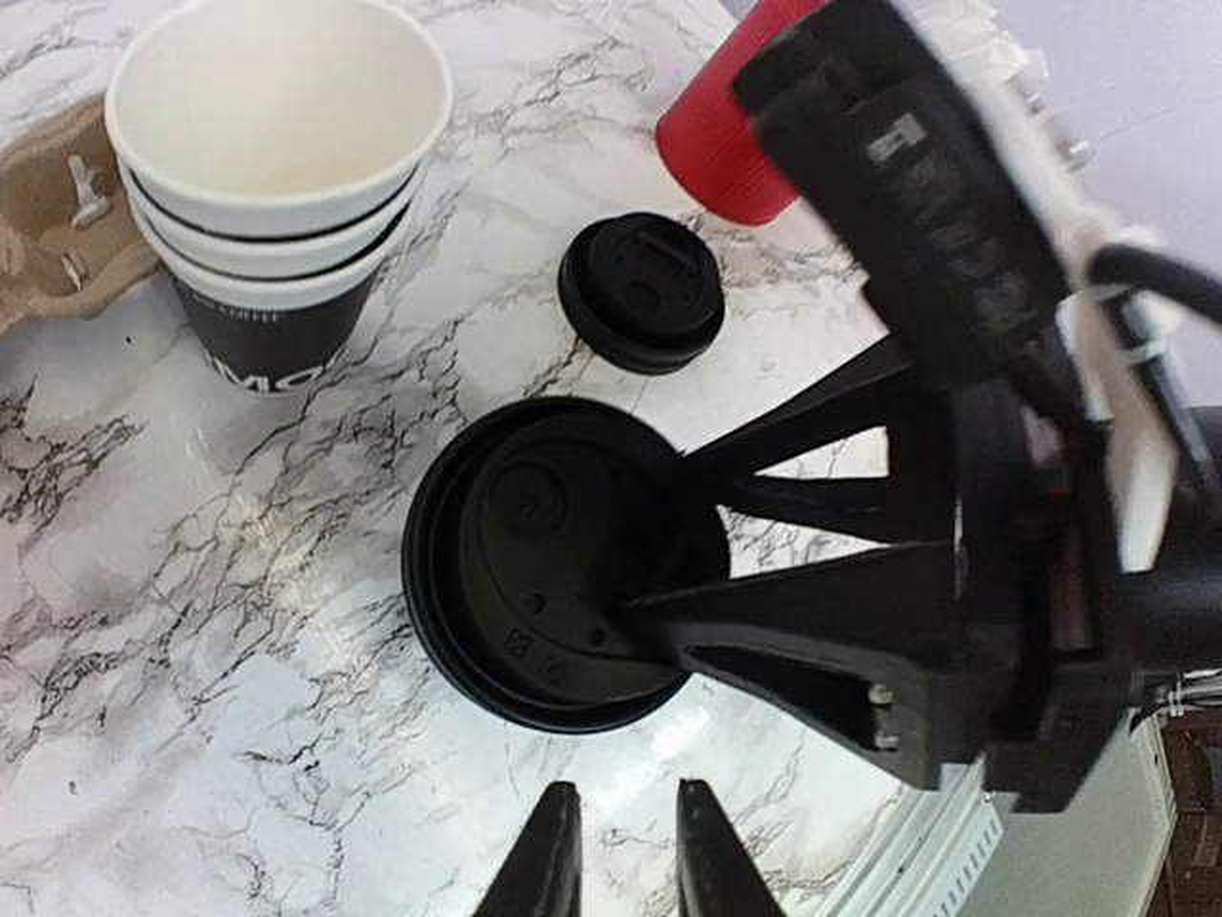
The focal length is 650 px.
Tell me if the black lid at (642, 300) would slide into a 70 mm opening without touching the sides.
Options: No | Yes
No
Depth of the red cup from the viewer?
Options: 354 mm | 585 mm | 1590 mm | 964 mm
354 mm
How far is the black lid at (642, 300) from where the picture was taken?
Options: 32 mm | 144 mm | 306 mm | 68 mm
306 mm
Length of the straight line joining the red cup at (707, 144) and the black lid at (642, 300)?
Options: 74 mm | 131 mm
131 mm
